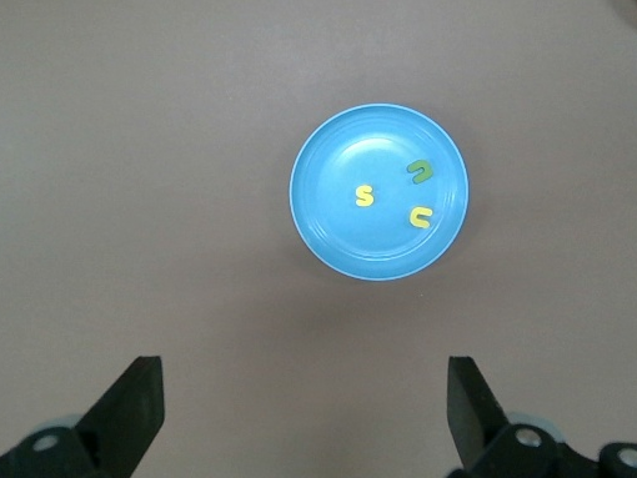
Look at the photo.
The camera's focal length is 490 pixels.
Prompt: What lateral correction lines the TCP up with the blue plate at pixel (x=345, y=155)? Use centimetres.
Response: Approximately 1.9 centimetres to the right.

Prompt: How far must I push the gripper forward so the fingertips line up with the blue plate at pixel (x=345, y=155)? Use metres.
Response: 0.389 metres along the approach axis.

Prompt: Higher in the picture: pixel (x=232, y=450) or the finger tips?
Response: The finger tips are higher in the picture.

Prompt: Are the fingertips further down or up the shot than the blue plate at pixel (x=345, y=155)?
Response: In the shot, the fingertips appear further down.

